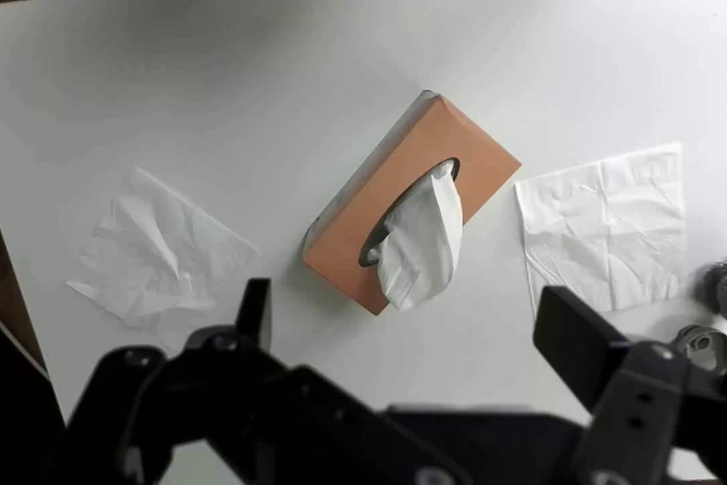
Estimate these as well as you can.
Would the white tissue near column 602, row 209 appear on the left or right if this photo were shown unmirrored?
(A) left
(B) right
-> (B)
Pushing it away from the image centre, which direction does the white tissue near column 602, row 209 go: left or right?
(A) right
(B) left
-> (A)
